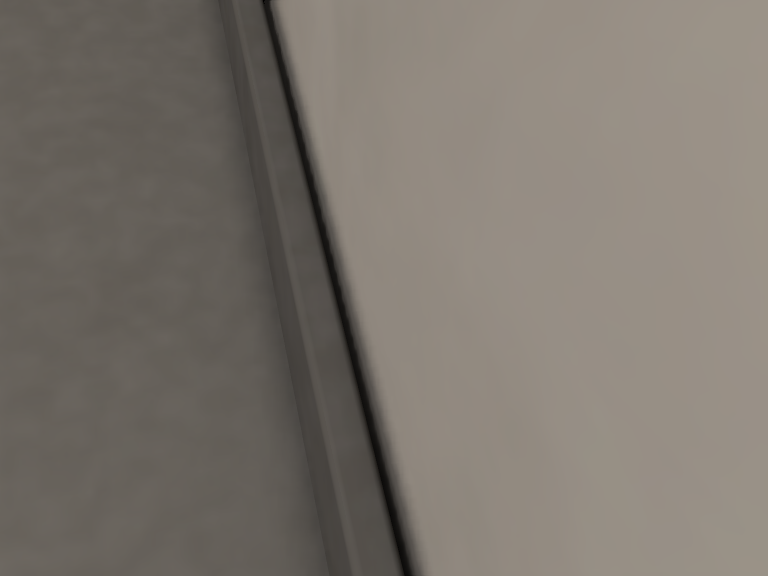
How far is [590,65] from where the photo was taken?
0.902 ft

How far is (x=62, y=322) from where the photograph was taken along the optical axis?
2.691ft

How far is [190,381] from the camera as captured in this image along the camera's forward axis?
81.3 centimetres

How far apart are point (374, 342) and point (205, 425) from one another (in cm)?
27.3

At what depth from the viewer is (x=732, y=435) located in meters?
0.22

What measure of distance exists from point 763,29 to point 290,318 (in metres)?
0.64

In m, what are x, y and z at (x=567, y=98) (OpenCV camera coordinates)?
(0.086, -0.089, 0.293)

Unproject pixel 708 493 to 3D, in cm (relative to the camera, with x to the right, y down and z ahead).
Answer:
(12.3, 7.8, 23.8)

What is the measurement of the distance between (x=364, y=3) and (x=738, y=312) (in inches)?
18.08

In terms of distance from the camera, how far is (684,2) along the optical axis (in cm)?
22.2

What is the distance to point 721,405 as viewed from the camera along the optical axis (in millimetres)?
227

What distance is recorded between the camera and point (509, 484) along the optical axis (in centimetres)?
39.8

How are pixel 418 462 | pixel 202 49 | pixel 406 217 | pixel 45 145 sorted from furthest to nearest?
pixel 202 49 > pixel 45 145 > pixel 418 462 > pixel 406 217

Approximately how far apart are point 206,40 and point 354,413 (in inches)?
32.22

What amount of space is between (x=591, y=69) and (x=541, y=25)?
0.157ft

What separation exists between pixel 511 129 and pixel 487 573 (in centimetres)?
30.8

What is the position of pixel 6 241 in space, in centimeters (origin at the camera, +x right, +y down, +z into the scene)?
(-52.0, -6.4, 86.4)

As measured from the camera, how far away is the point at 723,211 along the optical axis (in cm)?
21.6

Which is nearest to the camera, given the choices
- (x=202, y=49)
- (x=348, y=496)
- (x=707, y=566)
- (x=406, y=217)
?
(x=707, y=566)

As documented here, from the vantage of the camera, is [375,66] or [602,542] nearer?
[602,542]

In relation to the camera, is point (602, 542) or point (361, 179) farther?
point (361, 179)

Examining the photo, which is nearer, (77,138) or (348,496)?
(348,496)

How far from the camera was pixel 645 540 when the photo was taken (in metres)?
0.28
